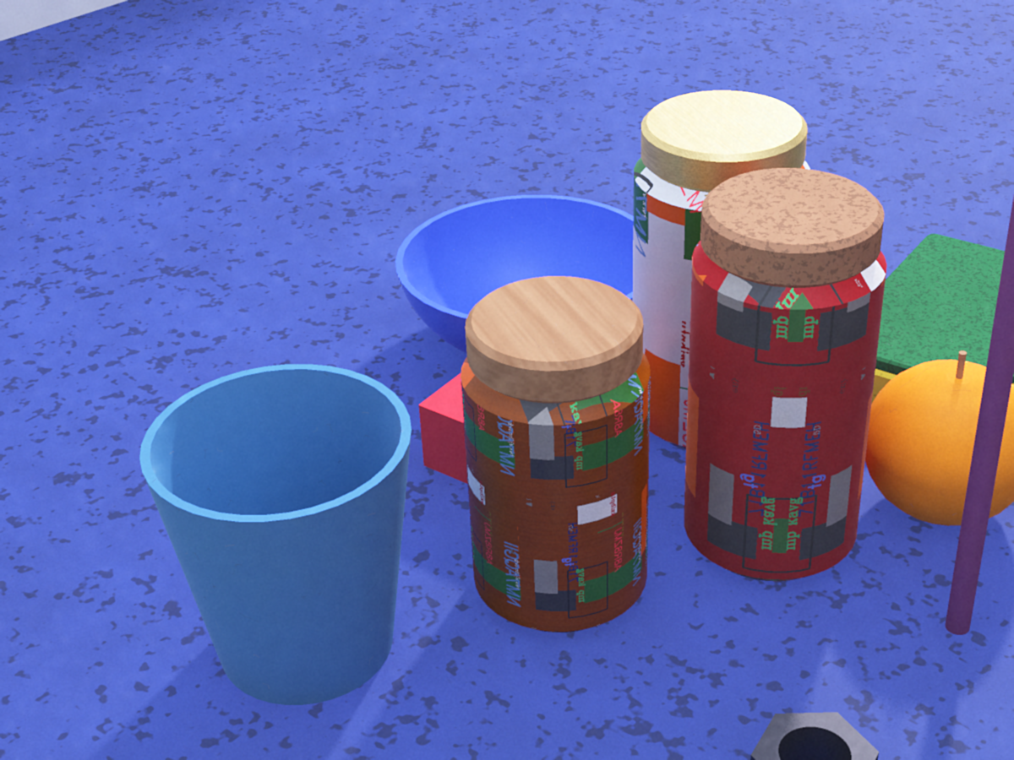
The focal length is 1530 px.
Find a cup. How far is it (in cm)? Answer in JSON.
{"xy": [295, 570], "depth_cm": 45.0}
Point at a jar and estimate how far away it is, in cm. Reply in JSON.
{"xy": [557, 452], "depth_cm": 46.7}
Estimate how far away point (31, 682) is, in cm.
50.5
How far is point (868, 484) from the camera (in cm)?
57.7
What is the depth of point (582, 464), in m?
0.470
